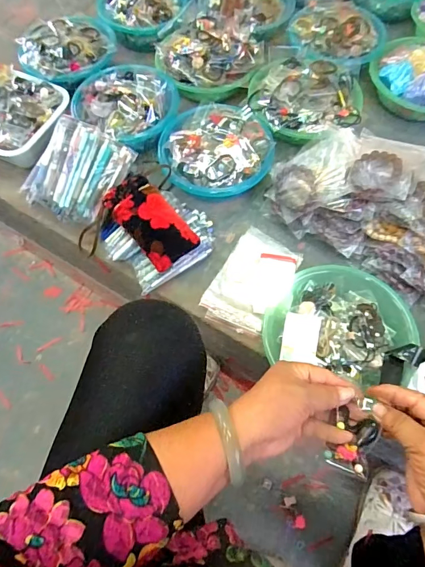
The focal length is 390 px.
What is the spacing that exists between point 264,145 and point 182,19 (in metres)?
0.40

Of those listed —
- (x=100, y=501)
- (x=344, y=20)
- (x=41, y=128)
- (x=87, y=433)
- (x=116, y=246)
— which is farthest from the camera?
(x=344, y=20)

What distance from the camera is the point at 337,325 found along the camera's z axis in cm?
63.3

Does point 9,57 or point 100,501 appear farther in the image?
point 9,57

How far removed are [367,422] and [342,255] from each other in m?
0.43

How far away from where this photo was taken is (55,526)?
284mm

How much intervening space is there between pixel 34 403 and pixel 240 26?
3.125 ft

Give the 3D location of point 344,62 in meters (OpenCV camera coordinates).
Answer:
(0.300, -0.503, 0.889)

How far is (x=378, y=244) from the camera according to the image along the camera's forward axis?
0.70m

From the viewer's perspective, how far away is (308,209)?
0.73 meters

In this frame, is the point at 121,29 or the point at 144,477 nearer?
the point at 144,477

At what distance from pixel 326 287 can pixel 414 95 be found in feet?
1.63

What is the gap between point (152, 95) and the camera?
2.713 ft

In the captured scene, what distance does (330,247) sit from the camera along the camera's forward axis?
73.9cm

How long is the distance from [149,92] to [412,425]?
2.529ft

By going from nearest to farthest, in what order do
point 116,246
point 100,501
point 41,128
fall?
point 100,501, point 116,246, point 41,128

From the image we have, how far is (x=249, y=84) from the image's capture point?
0.85 metres

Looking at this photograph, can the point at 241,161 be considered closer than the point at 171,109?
Yes

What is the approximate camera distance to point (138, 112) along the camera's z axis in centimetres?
80.3

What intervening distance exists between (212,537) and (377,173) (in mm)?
589

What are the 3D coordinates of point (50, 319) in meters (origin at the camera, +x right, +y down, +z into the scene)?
(-0.368, 0.082, 0.892)

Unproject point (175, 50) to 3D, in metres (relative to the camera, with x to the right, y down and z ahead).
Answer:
(-0.080, -0.510, 0.857)

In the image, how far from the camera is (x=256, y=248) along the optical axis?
748 mm
